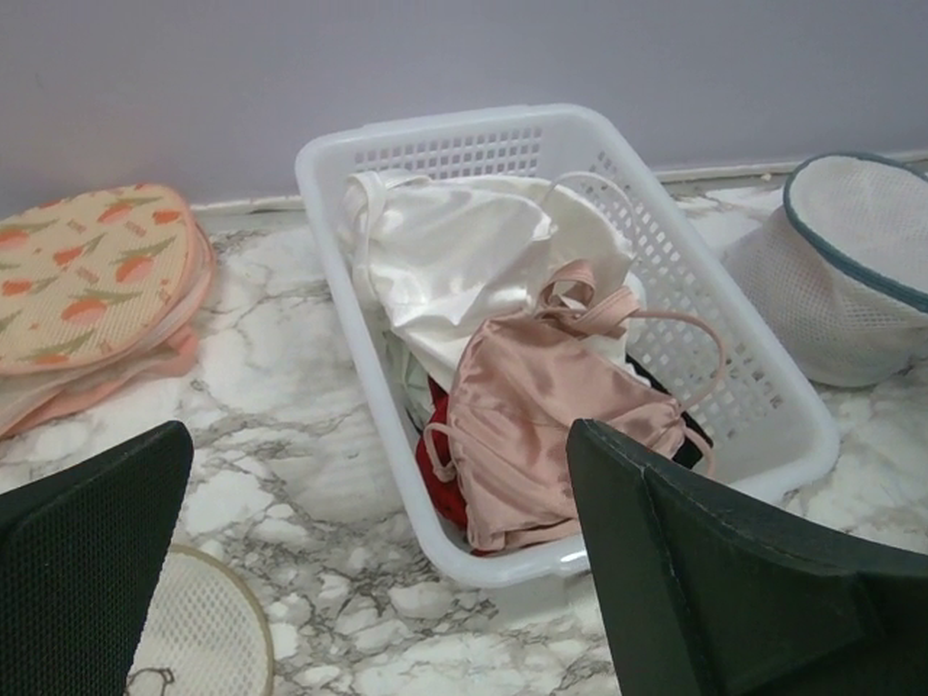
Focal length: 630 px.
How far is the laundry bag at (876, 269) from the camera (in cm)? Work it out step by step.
Actual size ≈ 15.7 cm
Edges: (800, 167), (927, 338)
Apparent size = √((927 - 800)² + (338 - 167)²) = 213 px
Distance from the camera = focal length × actual size / apparent size = 630 × 15.7 / 213 = 46.4 cm
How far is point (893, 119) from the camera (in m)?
0.672
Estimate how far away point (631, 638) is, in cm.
11.1
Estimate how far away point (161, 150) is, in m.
0.521
